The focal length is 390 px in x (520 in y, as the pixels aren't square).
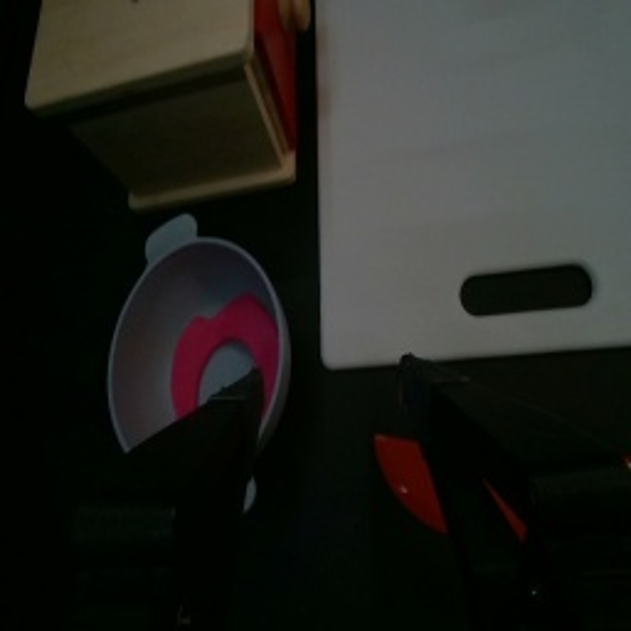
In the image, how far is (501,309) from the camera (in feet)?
0.86

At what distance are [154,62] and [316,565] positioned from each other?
26.1 centimetres

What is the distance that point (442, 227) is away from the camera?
283 millimetres

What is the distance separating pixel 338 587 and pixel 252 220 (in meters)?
0.22

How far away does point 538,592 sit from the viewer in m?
0.07

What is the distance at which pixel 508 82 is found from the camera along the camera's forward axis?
296 millimetres

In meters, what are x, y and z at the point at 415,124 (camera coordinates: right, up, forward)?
(0.078, 0.118, 0.307)

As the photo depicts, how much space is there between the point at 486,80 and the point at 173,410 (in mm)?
310

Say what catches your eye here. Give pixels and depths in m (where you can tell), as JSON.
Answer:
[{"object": "pink dough ring", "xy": [188, 370]}, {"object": "blue-grey bowl", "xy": [149, 370], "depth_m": 0.283}, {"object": "wooden box", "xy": [149, 75], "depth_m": 0.233}]

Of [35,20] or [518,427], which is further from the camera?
[35,20]

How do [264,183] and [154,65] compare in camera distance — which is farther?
[264,183]

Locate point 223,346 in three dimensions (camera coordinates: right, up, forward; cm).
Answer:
(-7.3, -1.5, 29.4)

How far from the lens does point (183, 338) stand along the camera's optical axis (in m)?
0.30

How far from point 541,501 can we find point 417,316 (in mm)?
204

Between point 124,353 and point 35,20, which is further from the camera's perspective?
point 35,20

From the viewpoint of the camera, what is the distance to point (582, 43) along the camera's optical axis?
28.9cm

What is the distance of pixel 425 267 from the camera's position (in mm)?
279

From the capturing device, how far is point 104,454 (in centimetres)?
30.6
